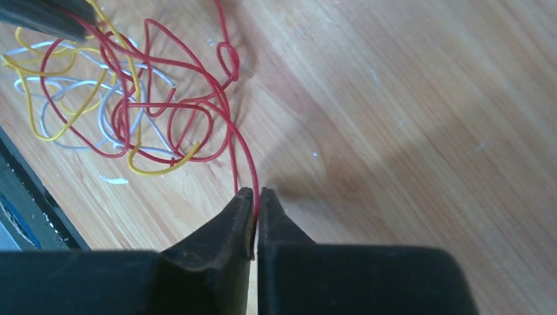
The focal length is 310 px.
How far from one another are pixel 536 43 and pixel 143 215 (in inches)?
8.94

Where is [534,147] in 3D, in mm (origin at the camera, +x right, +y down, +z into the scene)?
(78, -3, 98)

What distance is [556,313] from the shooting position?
113mm

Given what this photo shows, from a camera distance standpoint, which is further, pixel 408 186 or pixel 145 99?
pixel 145 99

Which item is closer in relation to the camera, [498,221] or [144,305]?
[144,305]

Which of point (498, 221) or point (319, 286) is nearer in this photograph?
point (319, 286)

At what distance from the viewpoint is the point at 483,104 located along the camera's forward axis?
0.10m

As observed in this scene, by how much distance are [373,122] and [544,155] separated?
0.171 feet

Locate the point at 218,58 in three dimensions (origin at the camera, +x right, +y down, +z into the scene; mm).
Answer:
(-27, -45, 141)

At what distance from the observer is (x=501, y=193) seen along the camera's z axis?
10.7cm

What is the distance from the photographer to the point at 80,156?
0.776 ft

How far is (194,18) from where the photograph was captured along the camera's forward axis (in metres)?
0.14

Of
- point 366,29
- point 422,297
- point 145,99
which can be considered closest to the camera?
point 422,297

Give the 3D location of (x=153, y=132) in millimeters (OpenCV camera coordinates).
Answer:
(-74, -15, 183)

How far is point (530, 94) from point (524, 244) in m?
0.05

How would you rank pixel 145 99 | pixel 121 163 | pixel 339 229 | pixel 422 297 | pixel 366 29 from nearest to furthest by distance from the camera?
pixel 422 297
pixel 366 29
pixel 339 229
pixel 145 99
pixel 121 163

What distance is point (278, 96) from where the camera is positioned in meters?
0.14

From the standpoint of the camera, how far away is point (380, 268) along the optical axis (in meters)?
0.03

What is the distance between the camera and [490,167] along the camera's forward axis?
106 mm

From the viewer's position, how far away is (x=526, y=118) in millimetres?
97

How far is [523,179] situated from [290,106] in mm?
85

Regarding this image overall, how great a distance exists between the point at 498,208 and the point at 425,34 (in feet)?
0.21

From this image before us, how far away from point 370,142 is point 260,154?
5.3 cm
